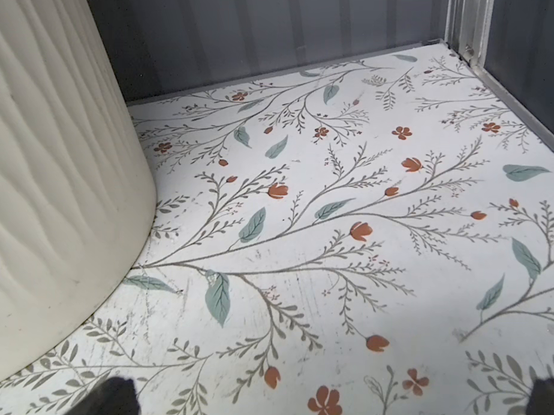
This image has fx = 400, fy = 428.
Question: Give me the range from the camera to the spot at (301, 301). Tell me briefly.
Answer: Somewhere near 9.6 inches.

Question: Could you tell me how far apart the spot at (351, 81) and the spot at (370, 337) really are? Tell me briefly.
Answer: Estimated: 10.3 inches.

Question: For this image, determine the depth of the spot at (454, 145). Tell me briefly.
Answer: Close to 12.1 inches.

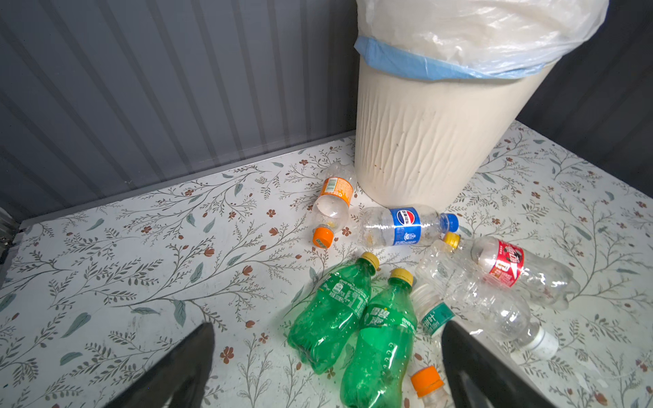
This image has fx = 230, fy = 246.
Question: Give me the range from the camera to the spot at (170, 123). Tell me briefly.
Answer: Somewhere near 17.0 inches.

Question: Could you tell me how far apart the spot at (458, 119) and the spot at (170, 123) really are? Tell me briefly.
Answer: Estimated: 18.9 inches.

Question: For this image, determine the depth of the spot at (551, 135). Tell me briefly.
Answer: Close to 24.6 inches.

